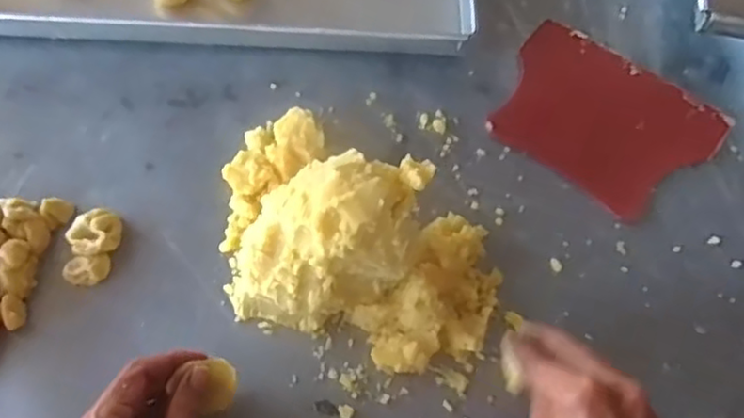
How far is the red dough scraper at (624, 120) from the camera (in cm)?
56.1
